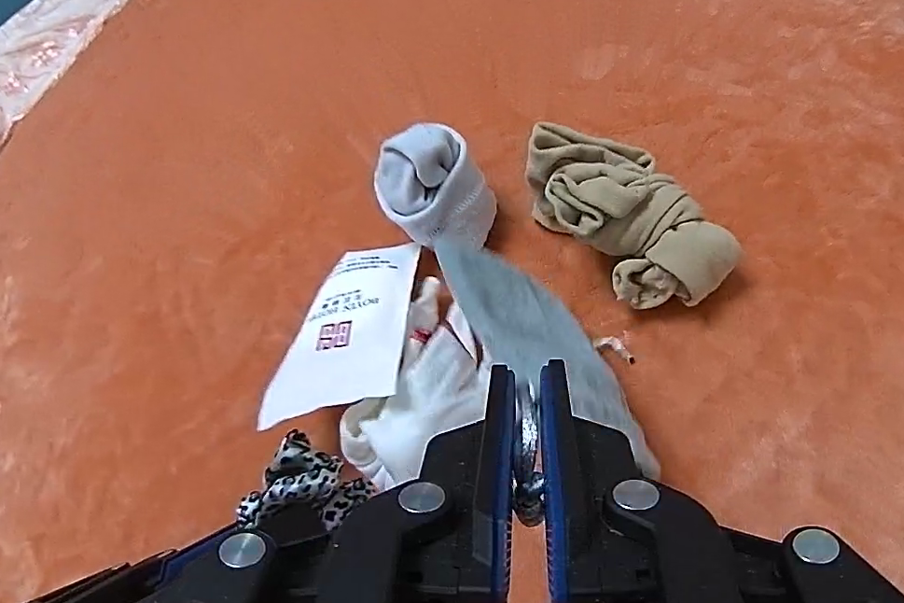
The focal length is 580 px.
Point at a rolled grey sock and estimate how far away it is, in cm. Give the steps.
Pixel: (432, 182)
Edge pixels: (387, 217), (479, 168)
Size in pixels = sqrt((479 - 387)**2 + (217 - 168)**2) = 104 px
Physical size ~ 4.9 cm
Depth = focal length * physical size / size in pixels = 580 * 4.9 / 104 = 27.3 cm
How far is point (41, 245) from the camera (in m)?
0.486
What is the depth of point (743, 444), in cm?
19.5
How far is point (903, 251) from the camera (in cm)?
21.6
